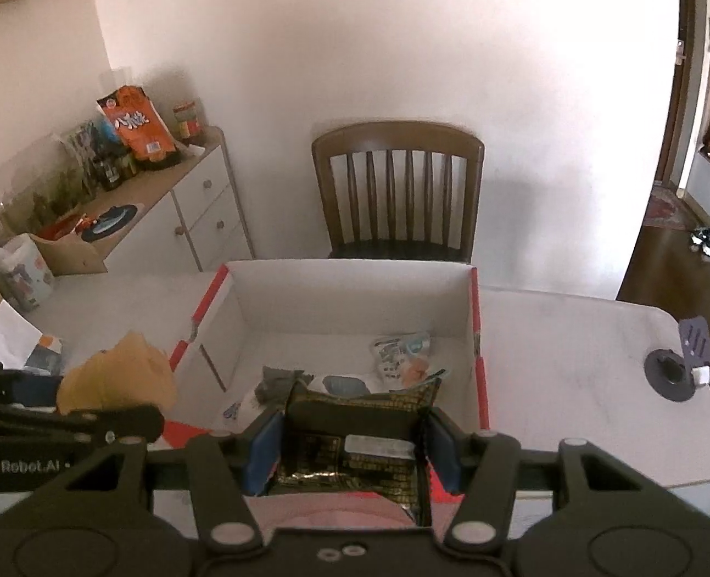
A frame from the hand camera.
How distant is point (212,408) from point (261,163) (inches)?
Roughly 34.9 inches.

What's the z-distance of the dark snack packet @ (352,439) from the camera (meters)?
Roughly 0.119 meters.

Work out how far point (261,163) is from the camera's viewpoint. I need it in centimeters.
Roughly 112.0 centimeters.

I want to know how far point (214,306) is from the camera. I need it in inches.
Roughly 15.6 inches.

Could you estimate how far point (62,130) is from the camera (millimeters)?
Roughly 818 millimeters.

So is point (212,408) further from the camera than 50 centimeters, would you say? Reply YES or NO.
NO.

